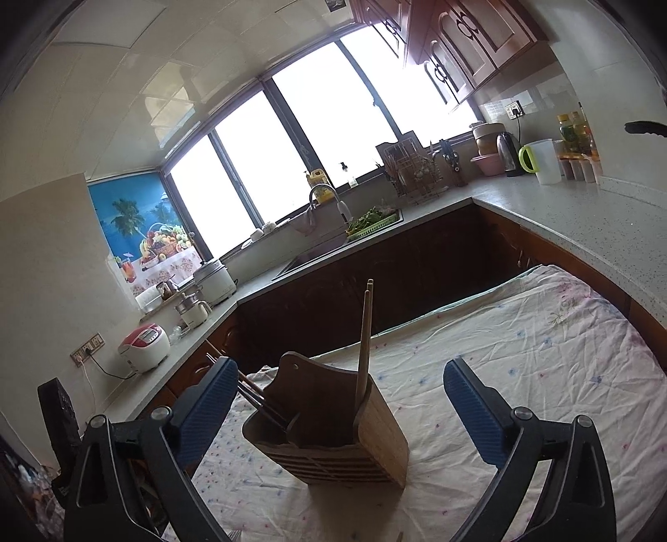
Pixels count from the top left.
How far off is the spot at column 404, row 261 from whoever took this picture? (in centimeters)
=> 120.2
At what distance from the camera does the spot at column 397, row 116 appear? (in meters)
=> 1.526
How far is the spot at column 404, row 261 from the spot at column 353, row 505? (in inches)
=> 43.0
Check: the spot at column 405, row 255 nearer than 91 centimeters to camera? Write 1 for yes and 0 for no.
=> 0
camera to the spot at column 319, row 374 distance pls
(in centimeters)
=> 24.6
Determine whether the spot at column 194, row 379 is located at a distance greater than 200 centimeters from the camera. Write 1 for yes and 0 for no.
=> 0
